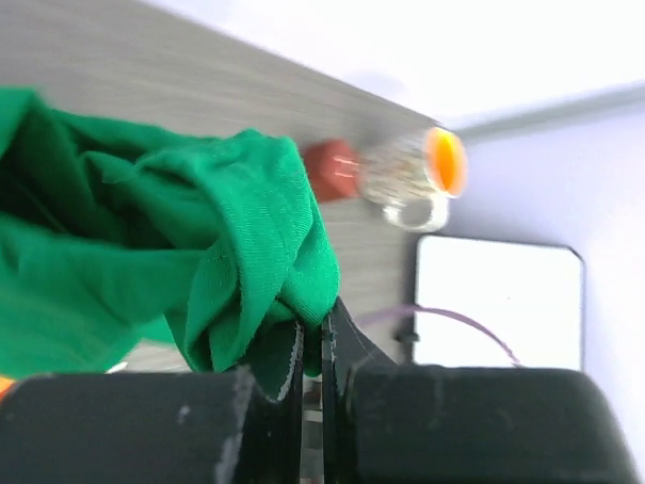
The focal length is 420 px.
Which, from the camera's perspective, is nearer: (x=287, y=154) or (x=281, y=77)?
(x=287, y=154)

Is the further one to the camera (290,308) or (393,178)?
(393,178)

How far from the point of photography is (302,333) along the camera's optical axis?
10.6 centimetres

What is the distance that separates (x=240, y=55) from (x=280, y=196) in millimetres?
401

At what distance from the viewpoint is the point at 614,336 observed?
67.2 centimetres

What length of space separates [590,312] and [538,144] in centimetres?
30.9

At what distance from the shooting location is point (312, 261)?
12.2 cm

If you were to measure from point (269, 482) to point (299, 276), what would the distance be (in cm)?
6.9

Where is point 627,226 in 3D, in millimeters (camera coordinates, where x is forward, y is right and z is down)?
(661, 490, -25)

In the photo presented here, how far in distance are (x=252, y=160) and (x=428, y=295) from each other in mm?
568

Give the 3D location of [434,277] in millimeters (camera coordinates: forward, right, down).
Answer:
(662, 178, 57)

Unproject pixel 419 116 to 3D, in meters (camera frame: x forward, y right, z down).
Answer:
(0.739, 0.171, -0.221)

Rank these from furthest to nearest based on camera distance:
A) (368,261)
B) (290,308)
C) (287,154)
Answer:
(368,261) → (287,154) → (290,308)

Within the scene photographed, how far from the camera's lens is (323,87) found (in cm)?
55.9

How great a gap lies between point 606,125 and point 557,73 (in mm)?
174

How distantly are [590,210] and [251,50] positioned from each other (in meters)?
0.601

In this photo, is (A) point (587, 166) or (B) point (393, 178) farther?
(A) point (587, 166)

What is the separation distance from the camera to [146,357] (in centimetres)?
37.3

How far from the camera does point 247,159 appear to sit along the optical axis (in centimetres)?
13.3

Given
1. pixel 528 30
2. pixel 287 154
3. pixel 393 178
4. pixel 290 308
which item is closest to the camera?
pixel 290 308

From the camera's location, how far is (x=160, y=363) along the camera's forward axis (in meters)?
0.383

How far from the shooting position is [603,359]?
2.238 ft

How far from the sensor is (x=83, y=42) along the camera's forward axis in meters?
0.348
